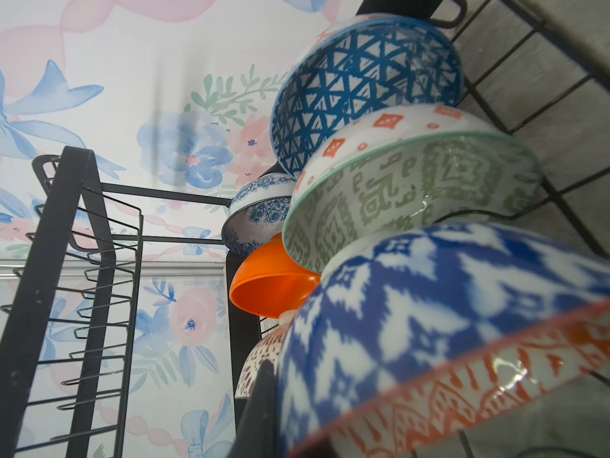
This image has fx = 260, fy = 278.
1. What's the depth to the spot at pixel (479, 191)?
15.0 cm
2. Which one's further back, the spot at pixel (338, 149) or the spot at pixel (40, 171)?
the spot at pixel (40, 171)
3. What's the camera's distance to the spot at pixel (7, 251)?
47.6 cm
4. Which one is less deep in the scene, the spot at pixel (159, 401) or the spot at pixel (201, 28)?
the spot at pixel (201, 28)
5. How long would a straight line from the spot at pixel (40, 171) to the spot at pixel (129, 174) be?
20.2 cm
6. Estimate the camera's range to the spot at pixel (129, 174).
38.7 cm
